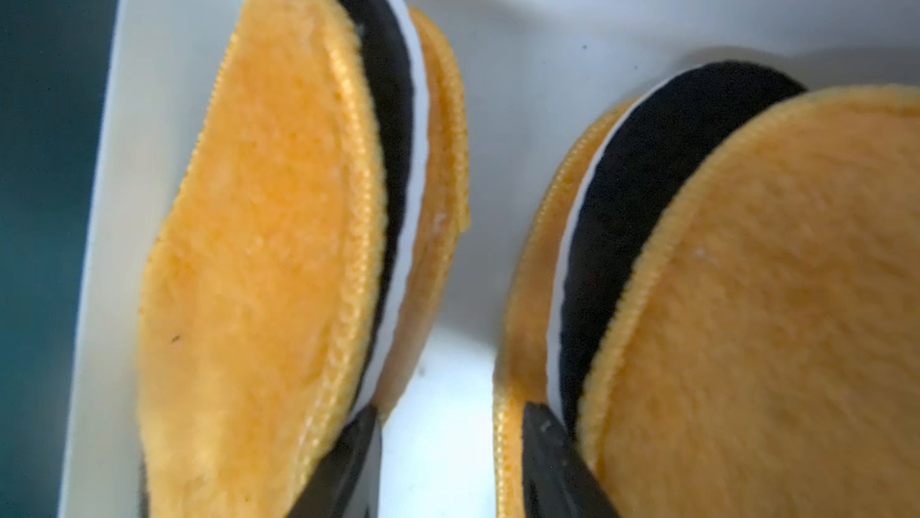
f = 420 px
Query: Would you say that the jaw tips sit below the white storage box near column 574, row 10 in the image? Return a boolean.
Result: true
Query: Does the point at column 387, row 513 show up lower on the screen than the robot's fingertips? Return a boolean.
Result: true
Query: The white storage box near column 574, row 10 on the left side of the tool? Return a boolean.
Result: false
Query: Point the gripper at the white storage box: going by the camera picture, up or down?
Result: up
